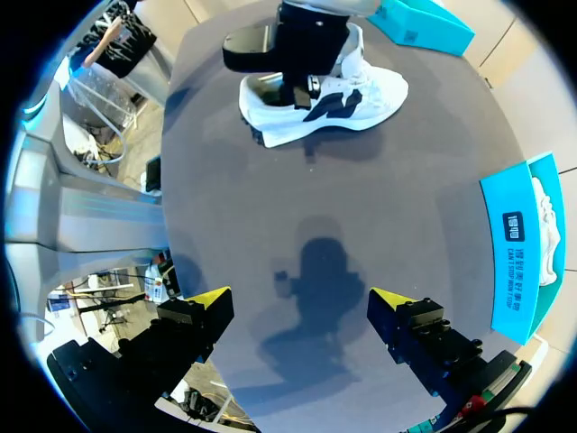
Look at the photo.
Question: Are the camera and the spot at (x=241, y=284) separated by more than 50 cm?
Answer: No

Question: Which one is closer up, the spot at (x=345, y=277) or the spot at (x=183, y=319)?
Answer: spot at (x=183, y=319)

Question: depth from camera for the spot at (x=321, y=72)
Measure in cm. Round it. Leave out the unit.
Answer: 15

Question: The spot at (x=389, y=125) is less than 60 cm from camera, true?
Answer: Yes

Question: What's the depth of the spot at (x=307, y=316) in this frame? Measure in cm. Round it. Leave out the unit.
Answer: 28

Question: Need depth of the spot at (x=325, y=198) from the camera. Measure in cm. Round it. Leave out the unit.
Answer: 29

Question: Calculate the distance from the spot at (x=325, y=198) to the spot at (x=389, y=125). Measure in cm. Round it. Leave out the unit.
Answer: 18

